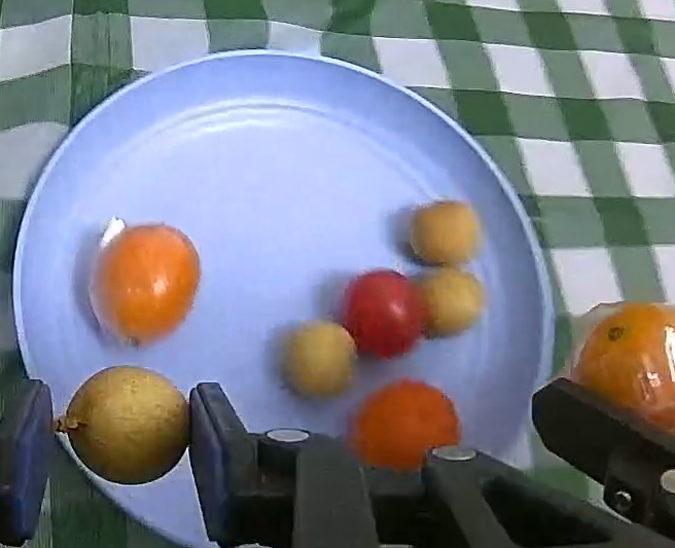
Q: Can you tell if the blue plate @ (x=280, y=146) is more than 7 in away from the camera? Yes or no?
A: yes
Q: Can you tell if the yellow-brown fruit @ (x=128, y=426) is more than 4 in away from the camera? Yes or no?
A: yes
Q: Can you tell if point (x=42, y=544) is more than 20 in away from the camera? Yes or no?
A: no
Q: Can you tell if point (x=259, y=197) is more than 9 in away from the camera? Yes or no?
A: yes
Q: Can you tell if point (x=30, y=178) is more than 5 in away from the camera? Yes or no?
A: yes
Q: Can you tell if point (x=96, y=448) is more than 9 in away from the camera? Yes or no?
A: no
